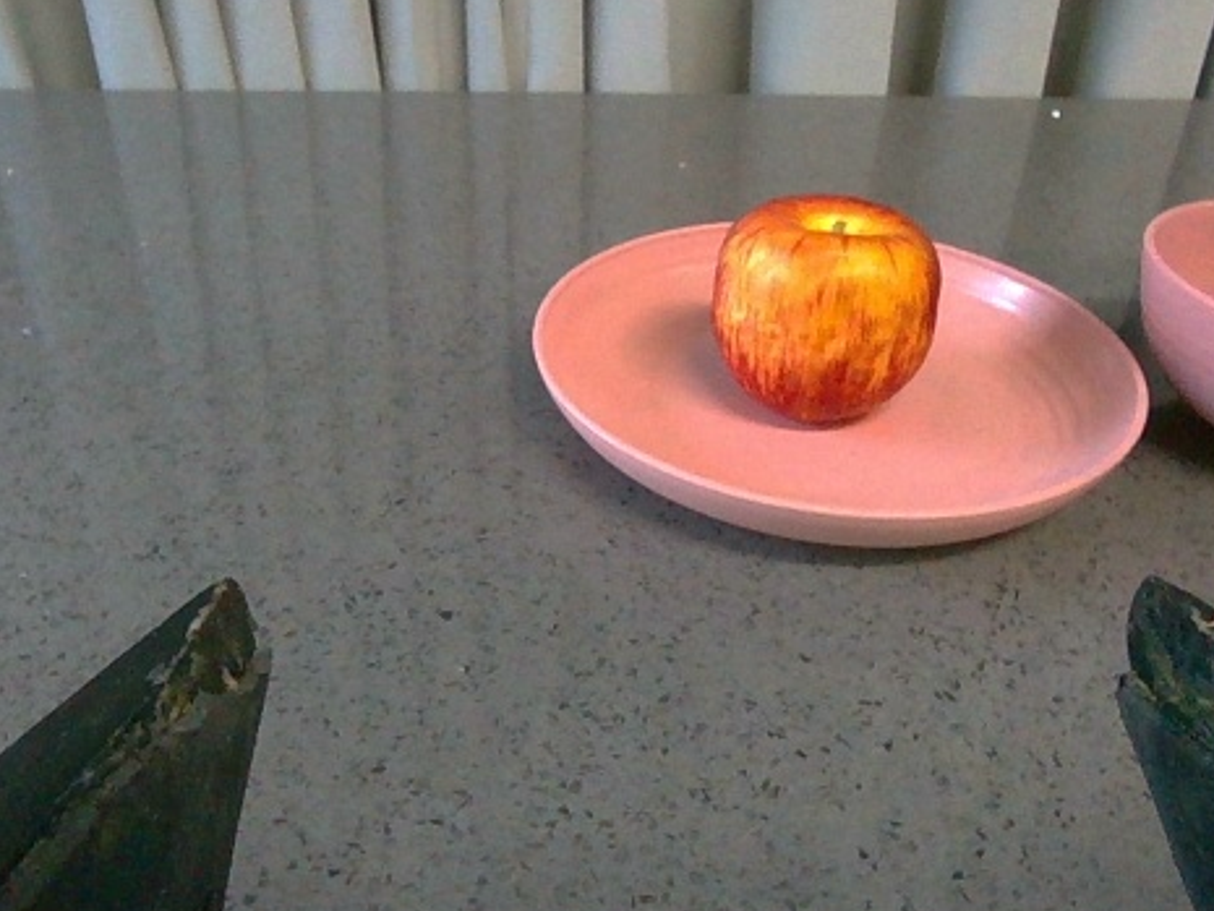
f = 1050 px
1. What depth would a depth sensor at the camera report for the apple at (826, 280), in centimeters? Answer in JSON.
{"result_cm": 30.2}
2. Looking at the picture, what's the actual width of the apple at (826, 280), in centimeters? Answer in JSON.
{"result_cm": 6.8}
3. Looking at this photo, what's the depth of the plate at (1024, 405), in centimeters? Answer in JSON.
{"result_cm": 34.5}
